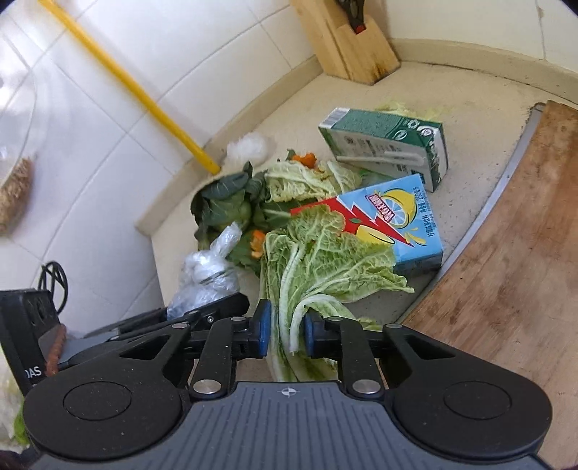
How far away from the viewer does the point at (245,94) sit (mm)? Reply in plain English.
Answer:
The distance from the camera to the point at (245,94) is 457 millimetres.
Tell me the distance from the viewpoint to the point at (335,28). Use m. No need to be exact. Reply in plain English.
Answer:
The point at (335,28) appears at a camera distance of 0.30 metres.
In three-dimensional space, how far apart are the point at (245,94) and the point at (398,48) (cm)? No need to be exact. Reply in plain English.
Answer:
A string stretched from the point at (245,94) to the point at (398,48) would measure 30 centimetres.
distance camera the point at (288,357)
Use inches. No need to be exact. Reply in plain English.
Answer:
Looking through the camera, the point at (288,357) is about 4 inches away.
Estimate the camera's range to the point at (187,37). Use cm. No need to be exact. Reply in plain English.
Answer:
The point at (187,37) lies at roughly 34 centimetres from the camera.
